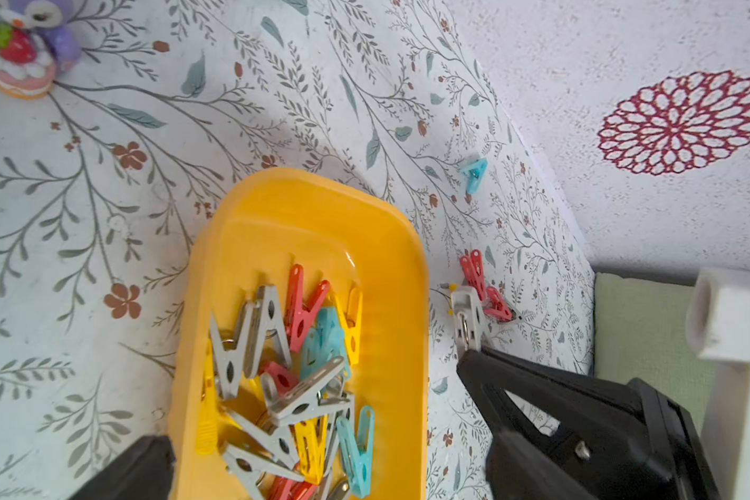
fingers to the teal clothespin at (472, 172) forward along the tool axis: 377mm
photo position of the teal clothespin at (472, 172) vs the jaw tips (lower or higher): higher
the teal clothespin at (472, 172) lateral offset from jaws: 169mm to the right
